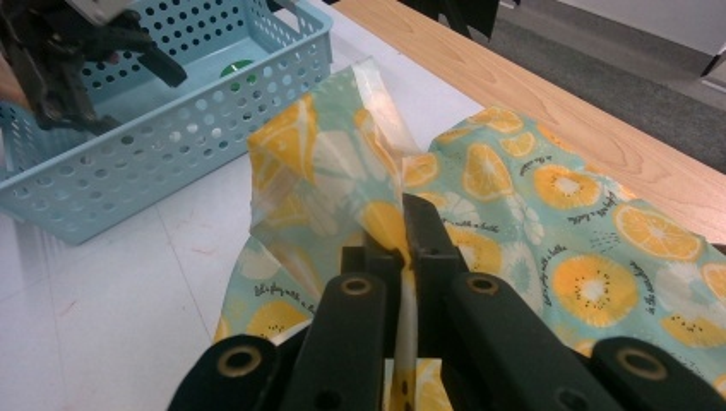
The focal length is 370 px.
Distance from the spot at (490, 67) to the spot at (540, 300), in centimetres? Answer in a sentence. The distance from the spot at (540, 300) to the spot at (490, 67) is 29.1 centimeters.
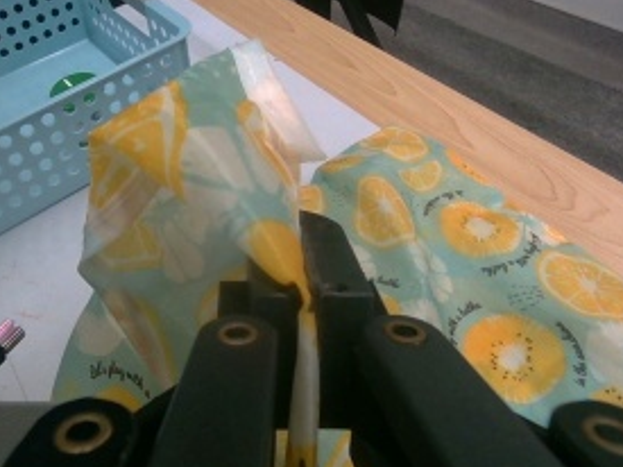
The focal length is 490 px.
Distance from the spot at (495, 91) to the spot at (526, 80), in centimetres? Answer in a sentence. The distance from the spot at (526, 80) to the spot at (495, 91) is 10.2 centimeters.
